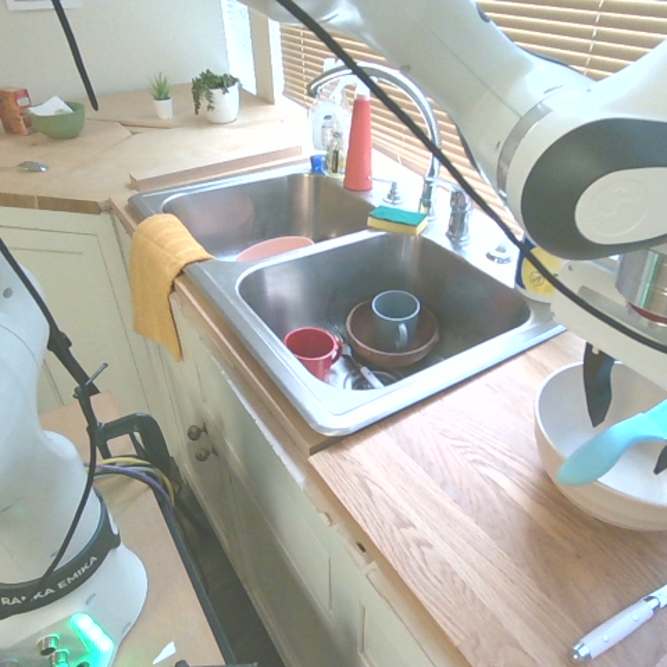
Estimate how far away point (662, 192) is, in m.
0.29
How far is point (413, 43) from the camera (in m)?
0.35
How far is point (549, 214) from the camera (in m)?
0.31
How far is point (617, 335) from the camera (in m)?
0.44
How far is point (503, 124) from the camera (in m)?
0.35
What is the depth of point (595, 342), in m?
0.47
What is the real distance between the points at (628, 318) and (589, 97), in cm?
19.6
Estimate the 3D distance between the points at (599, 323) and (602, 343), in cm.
1.9
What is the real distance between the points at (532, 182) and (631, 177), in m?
0.05
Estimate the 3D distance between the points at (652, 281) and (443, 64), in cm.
20.1
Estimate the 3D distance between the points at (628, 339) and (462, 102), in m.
0.23
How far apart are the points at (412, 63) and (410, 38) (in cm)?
1.6
